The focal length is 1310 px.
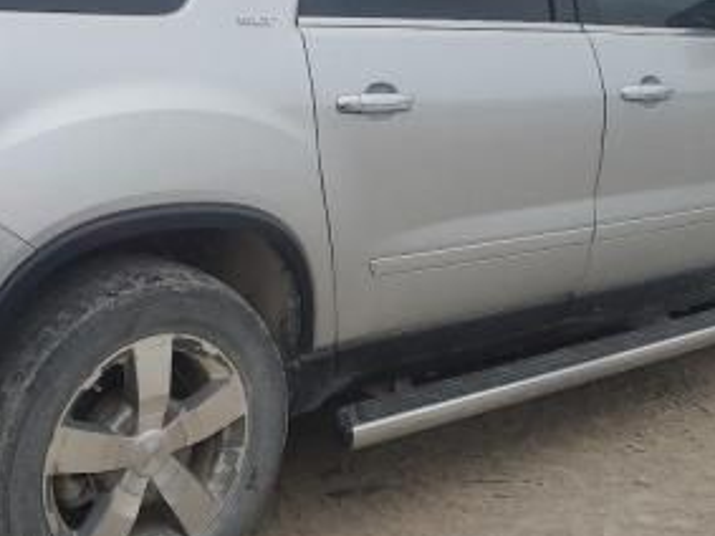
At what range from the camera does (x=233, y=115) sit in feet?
8.95

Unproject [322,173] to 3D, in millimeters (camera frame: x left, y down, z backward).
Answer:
(79, -211, -2923)

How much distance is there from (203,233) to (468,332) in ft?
2.94

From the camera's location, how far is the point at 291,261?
2.96 meters

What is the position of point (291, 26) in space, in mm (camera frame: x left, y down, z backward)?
(145, -534, -2893)

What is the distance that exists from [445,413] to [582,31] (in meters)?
1.13

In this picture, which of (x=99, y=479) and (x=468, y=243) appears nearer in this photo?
(x=99, y=479)

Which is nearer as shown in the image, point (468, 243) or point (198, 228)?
point (198, 228)

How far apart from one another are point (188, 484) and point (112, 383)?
0.28 m

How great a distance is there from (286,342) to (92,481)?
1.91ft

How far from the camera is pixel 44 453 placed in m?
2.54

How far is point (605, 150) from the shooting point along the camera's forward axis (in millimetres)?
3672

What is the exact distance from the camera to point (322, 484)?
11.9ft

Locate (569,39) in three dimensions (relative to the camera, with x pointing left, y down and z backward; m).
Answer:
(-0.57, -0.62, -3.60)

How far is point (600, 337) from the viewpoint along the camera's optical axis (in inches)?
163

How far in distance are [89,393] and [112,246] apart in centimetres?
32

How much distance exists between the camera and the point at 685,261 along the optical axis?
415 centimetres

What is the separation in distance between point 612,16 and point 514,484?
134cm

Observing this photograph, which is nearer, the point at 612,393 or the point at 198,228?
the point at 198,228

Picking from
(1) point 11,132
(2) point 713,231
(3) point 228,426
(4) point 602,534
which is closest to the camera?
(1) point 11,132

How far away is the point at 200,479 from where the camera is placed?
2.93 m

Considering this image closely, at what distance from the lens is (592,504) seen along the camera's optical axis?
3.64 metres

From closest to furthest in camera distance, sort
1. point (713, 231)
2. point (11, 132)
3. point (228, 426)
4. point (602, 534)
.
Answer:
1. point (11, 132)
2. point (228, 426)
3. point (602, 534)
4. point (713, 231)
